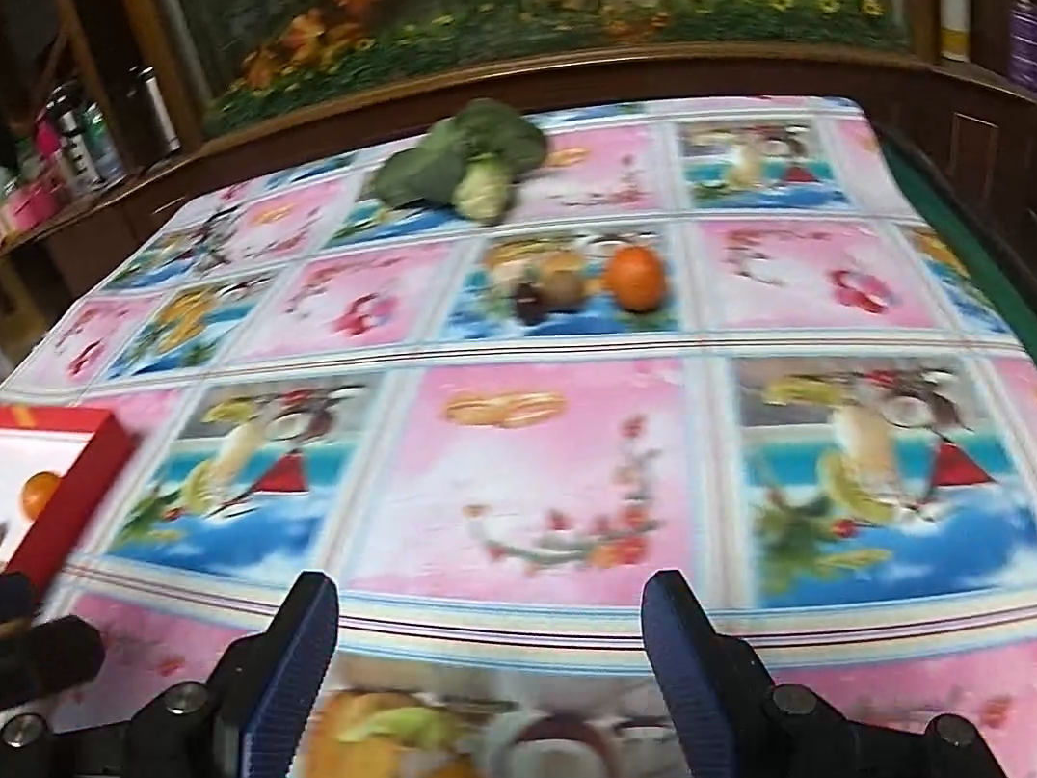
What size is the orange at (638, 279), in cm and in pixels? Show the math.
True span ≈ 3.0 cm
Endpoints: (603, 279), (666, 279)
Span in the image = 666 - 603 = 63 px
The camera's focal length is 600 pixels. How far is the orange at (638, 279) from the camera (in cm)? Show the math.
Depth = focal length × true span / span in the image = 600 × 3.0 / 63 = 28.6 cm
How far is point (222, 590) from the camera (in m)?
0.209
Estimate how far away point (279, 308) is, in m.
0.372
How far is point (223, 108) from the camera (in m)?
1.209
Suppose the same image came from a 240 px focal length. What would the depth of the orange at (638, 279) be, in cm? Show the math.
Depth = focal length × true span / span in the image = 240 × 3.0 / 63 = 11.4 cm
